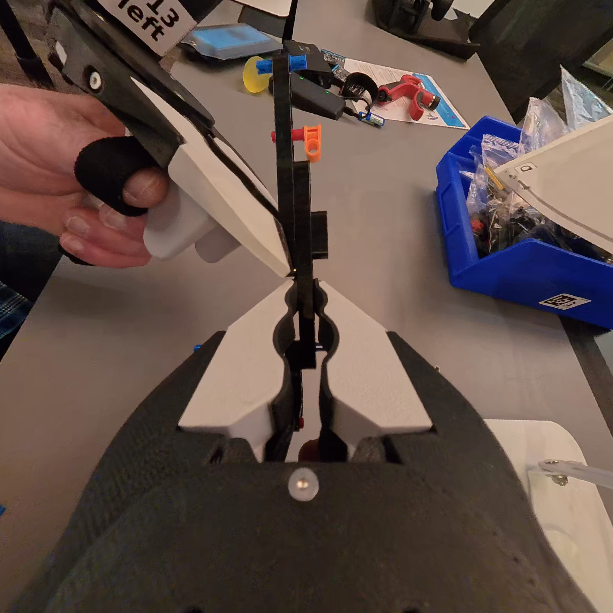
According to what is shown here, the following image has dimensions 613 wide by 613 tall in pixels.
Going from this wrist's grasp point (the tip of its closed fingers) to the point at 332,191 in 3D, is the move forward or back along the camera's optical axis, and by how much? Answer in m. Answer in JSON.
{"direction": "forward", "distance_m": 0.201}

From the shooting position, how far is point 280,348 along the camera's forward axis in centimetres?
9.2

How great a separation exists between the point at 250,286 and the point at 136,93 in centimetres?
17.4

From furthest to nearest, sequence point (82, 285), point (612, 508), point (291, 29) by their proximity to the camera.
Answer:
point (291, 29)
point (612, 508)
point (82, 285)

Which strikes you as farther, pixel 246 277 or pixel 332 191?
pixel 332 191

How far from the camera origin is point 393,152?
440 mm

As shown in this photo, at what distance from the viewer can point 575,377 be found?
308 mm

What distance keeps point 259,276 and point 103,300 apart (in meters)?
0.136

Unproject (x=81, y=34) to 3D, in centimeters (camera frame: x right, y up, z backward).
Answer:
(-8.6, 10.5, -9.9)

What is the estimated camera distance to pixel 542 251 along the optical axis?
239 millimetres

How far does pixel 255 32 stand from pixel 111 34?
55.9 cm

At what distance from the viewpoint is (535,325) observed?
0.332 metres

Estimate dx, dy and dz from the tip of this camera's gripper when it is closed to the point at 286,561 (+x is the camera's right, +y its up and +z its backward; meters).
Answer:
(-0.004, -0.055, 0.112)

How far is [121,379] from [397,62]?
0.882m

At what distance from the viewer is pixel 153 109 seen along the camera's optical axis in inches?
3.92

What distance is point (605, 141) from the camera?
21.7 centimetres

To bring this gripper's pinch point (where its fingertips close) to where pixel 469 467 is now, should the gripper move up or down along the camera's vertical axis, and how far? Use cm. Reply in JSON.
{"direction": "down", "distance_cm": 5.0}

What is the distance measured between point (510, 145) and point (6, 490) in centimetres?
58.0

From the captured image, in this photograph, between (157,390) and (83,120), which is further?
(83,120)

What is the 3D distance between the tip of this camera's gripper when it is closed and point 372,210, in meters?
0.252

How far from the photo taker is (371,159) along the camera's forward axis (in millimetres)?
413

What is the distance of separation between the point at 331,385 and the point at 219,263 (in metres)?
0.222

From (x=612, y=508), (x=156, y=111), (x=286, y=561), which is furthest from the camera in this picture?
(x=612, y=508)

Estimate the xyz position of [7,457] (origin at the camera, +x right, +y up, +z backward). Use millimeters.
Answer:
(-191, -96, -164)

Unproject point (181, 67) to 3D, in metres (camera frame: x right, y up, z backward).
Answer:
(-0.201, 0.385, -0.414)

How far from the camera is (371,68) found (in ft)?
1.938

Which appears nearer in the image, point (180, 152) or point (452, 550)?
point (452, 550)
